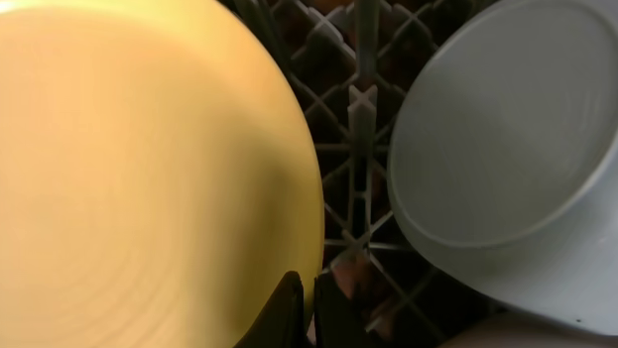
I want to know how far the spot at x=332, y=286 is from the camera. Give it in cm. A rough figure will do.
8cm
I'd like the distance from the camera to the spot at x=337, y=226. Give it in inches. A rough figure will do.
7in
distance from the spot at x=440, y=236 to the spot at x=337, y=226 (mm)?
85mm
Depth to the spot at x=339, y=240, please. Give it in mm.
183mm
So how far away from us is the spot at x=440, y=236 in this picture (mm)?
105mm
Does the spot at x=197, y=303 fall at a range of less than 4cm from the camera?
no
